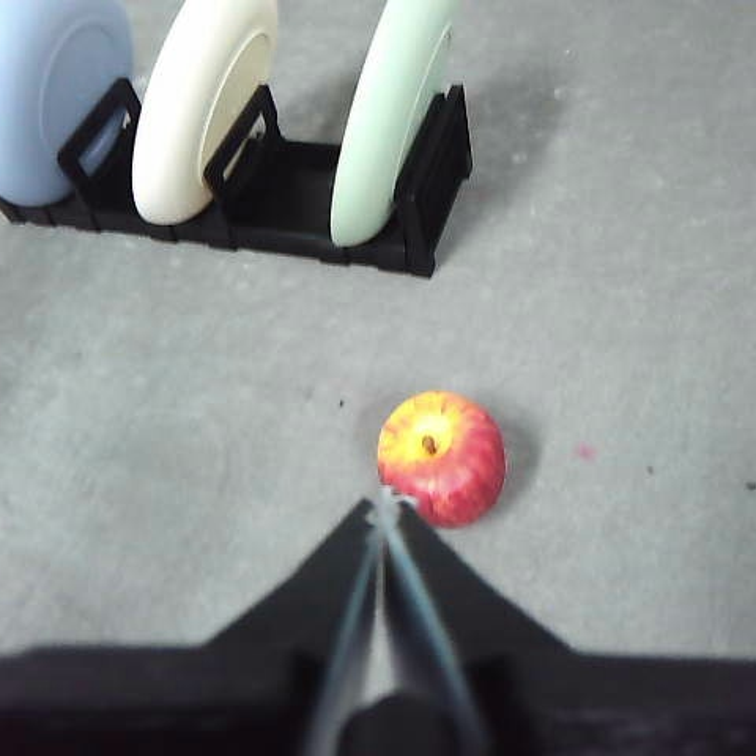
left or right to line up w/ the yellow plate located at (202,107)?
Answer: left
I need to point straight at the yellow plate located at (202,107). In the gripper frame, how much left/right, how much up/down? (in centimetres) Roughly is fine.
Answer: 12cm to the left, then 7cm up
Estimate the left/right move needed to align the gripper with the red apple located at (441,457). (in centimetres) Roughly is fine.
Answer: 3cm to the right
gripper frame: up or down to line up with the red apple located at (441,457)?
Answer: down
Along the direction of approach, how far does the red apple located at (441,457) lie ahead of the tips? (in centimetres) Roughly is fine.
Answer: 22cm
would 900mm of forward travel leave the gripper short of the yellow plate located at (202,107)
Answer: no
